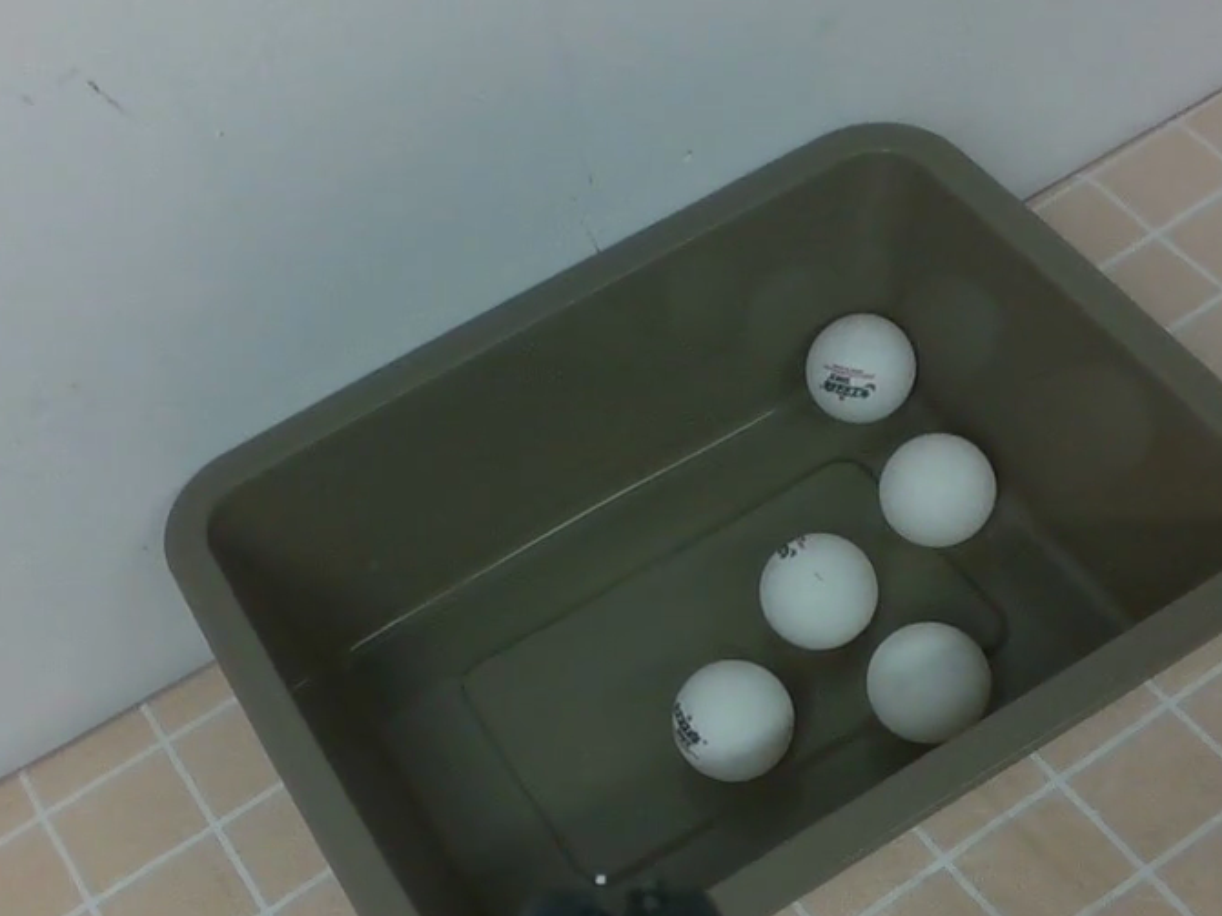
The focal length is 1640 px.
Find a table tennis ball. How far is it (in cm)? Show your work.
Position in the image: (734, 711)
Opposite edges: (690, 677), (775, 762)
Size in the image = sqrt((775 - 690)^2 + (762 - 677)^2) = 120 px
Physical size: about 3.9 cm
Distance = focal length * physical size / size in the image = 1640 * 3.9 / 120 = 53.3 cm
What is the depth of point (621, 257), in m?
0.564
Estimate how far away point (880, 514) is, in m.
0.602
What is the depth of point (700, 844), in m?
0.543
